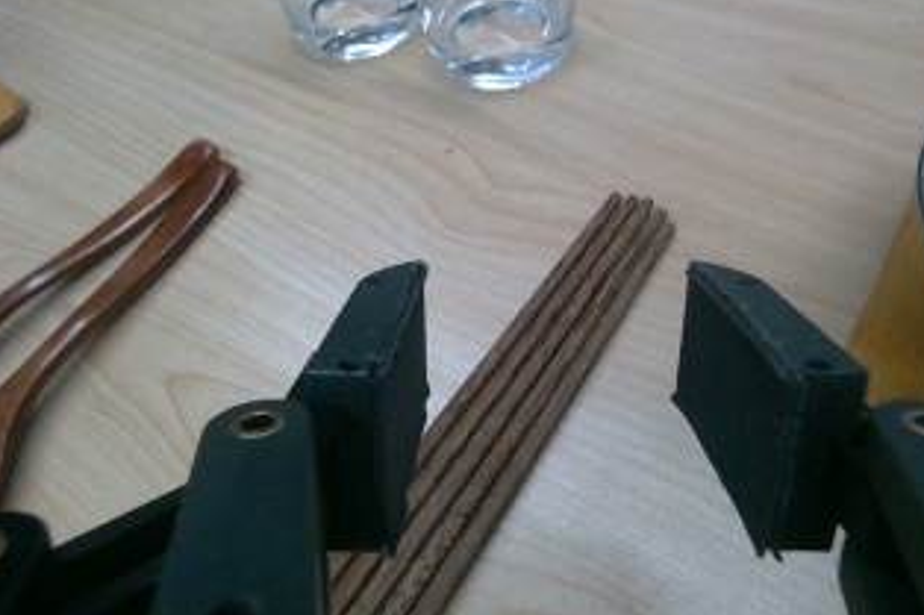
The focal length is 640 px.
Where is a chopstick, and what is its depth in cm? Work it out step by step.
Position in the image: (495, 425)
Opposite edges: (463, 388), (541, 446)
Apparent size = √((541 - 463)² + (446 - 388)²) = 97 px
True size ≈ 2.8 cm
Distance from the camera = focal length × true size / apparent size = 640 × 2.8 / 97 = 18.5 cm
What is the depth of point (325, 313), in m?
0.211
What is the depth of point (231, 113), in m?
0.278
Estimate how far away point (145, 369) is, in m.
0.205
